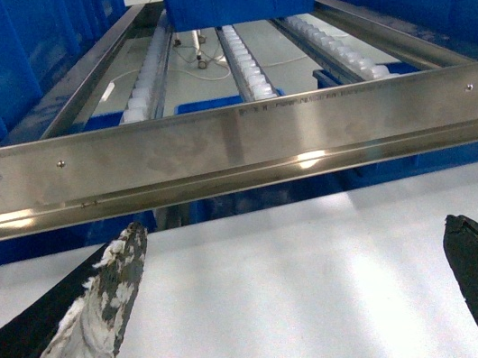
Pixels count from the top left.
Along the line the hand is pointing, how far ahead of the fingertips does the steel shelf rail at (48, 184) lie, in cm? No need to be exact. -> Around 19 cm.
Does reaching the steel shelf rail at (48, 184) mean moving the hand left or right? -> Left.
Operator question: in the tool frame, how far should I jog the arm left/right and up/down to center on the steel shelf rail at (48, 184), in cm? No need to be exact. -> Left: 20 cm, down: 12 cm.
